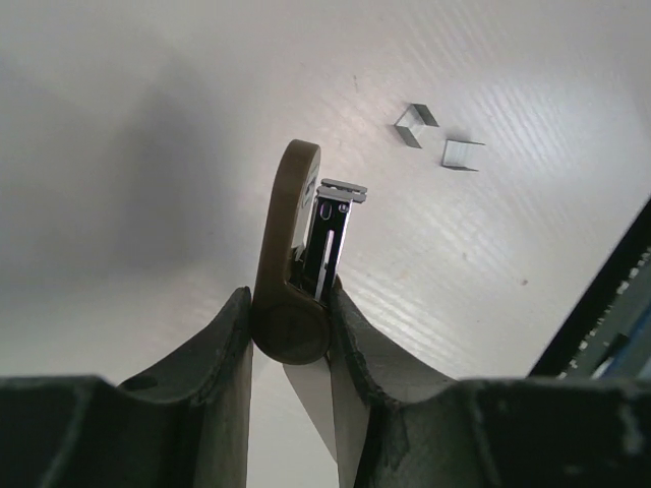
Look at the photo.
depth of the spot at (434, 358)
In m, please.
0.250 metres.
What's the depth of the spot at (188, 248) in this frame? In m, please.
0.153 metres.
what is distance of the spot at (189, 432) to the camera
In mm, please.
51 millimetres.
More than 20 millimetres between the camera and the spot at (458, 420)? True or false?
True.
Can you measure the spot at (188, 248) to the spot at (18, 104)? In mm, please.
66 millimetres.
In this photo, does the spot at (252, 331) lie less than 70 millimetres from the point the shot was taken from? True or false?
False.
